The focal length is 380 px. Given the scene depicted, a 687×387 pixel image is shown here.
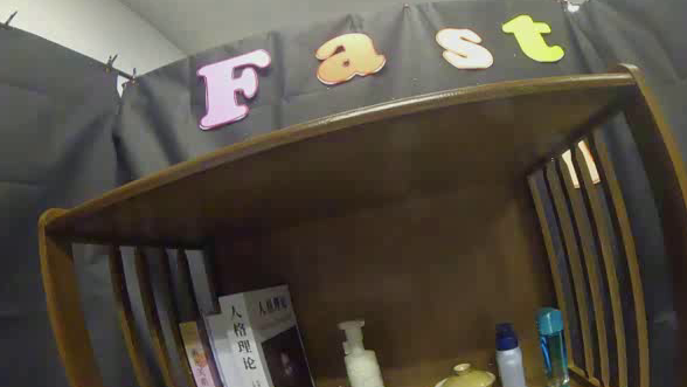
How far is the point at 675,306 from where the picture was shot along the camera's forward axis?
209 millimetres

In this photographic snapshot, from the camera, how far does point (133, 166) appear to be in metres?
1.107

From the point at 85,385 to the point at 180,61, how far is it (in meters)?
1.345

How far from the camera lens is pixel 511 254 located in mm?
551

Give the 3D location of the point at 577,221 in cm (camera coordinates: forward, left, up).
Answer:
(40.4, -28.4, -2.8)

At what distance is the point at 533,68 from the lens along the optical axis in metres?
1.058

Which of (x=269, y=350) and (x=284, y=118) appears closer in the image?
(x=269, y=350)

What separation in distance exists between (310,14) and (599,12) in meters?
1.513

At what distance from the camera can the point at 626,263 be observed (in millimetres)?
298

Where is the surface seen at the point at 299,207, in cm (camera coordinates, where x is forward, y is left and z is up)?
(49.3, 5.7, -2.0)

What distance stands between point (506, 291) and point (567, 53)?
1.048 meters

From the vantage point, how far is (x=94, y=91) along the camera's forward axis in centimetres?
115.8

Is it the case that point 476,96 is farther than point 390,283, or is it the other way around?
point 390,283

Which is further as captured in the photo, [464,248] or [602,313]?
[464,248]

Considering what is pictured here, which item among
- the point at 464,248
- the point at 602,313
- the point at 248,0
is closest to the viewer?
the point at 602,313

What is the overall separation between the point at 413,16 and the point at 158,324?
1.259 metres

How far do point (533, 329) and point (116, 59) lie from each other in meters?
1.935

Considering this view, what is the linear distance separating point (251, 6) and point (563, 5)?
1.713 m

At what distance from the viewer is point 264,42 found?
4.058 feet

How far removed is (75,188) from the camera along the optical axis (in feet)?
3.097

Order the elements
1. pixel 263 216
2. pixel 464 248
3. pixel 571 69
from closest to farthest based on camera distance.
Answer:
pixel 263 216 → pixel 464 248 → pixel 571 69

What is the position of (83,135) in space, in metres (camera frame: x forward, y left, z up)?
(1.050, 0.859, 0.269)

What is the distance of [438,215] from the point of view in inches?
23.05
